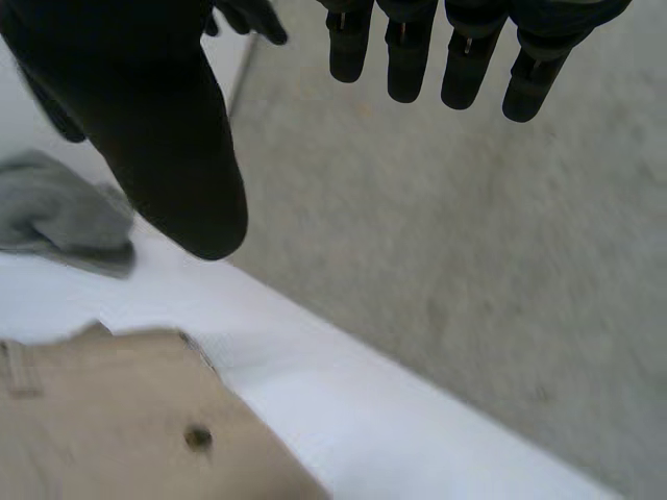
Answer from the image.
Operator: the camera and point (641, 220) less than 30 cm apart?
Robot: Nope.
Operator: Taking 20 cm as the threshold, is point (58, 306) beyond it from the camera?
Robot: Yep.
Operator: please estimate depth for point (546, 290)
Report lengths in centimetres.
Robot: The z-distance from the camera to point (546, 290) is 58 cm.
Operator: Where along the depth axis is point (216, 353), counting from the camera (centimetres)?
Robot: Relative to the camera, point (216, 353) sits at a depth of 49 cm.
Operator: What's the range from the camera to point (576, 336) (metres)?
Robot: Along the camera's viewing axis, point (576, 336) is 0.56 m out.
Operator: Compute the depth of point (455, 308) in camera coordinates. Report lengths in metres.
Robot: The range from the camera to point (455, 308) is 0.65 m.
